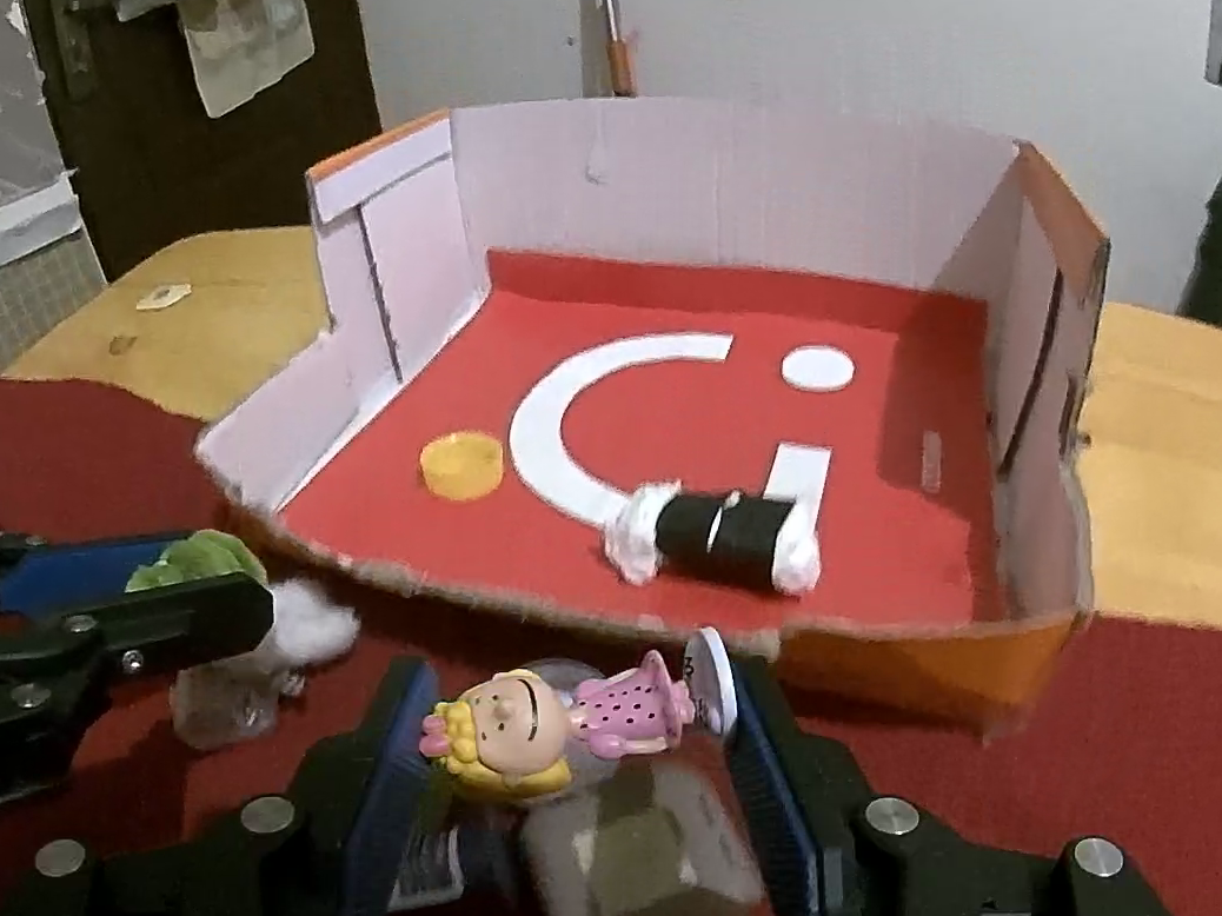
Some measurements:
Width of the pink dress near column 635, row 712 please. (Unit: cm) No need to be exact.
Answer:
around 2 centimetres
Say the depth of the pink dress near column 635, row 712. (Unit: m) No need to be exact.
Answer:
around 0.11 metres
